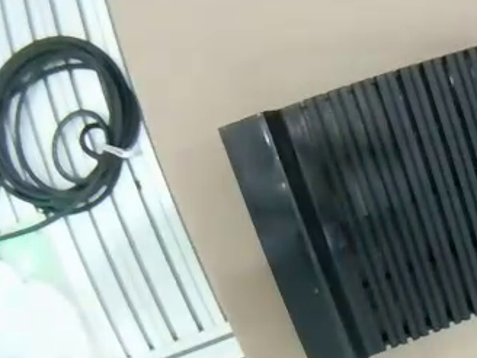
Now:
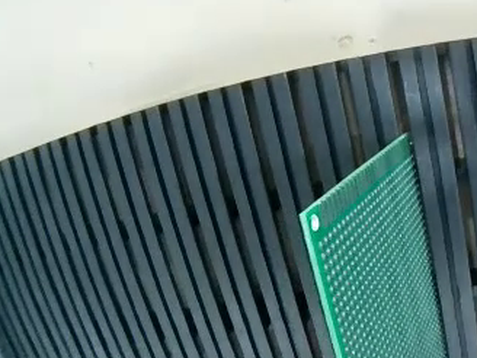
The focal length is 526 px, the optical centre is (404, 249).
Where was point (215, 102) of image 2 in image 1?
out of view
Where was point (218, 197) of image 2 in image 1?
out of view
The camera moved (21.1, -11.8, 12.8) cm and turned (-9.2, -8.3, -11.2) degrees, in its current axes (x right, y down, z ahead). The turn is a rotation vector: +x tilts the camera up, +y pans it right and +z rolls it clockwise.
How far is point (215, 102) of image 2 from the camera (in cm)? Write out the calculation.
In image 1: out of view, so can't triangulate
Depth: about 16.1 cm
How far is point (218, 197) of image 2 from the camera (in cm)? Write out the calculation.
In image 1: out of view, so can't triangulate
Depth: about 17.5 cm
